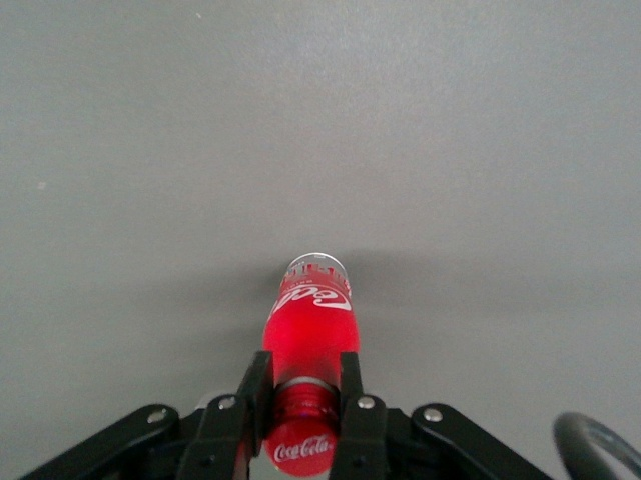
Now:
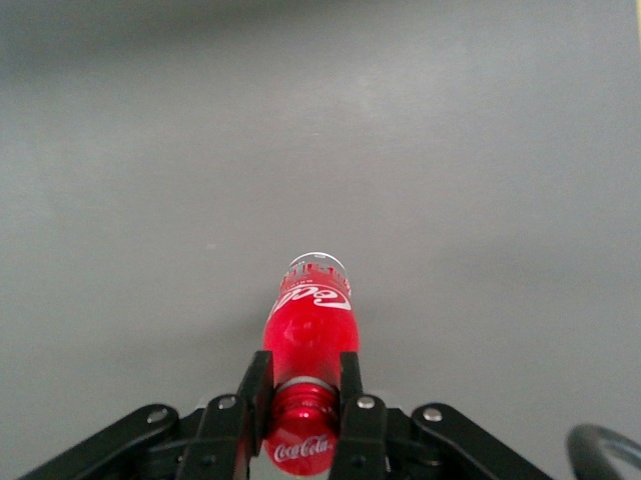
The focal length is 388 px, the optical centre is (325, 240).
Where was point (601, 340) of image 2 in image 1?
[606, 352]
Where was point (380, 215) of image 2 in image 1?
[294, 147]
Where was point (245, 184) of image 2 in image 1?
[81, 83]
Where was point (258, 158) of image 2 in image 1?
[101, 40]
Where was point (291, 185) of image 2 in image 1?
[155, 90]
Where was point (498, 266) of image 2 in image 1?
[470, 238]
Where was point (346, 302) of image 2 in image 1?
moved
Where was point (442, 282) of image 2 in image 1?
[385, 257]
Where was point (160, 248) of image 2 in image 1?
out of view
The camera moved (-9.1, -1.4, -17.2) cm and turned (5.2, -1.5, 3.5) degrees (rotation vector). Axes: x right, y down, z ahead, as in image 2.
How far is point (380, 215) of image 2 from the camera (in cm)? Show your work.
Match in image 1: (294, 147)
Lens distortion: small
Corrected for the turn = (294, 147) rotated by (-5.2, 1.5, -3.5) degrees = (300, 185)
Shift in x = 300 - 380 = -80 px
Pixels from centre = 300 - 325 = -25 px
Depth = (focal length * move right - pixels from centre * move ahead) / shift = (388 * (-9.1) - (-25) * (-17.2)) / (-80) = (-3530.8 - 430) / (-80) = -3960.8 / (-80) = 49.5 cm
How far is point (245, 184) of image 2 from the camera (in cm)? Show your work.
Match in image 1: (81, 83)
Lens distortion: small
Corrected for the turn = (81, 83) rotated by (-5.2, 1.5, -3.5) degrees = (94, 139)
Shift in x = 94 - 245 = -151 px
Pixels from centre = 94 - 325 = -231 px
Depth = (focal length * move right - pixels from centre * move ahead) / shift = (388 * (-9.1) - (-231) * (-17.2)) / (-151) = (-3530.8 - 3973.2) / (-151) = -7504 / (-151) = 49.7 cm
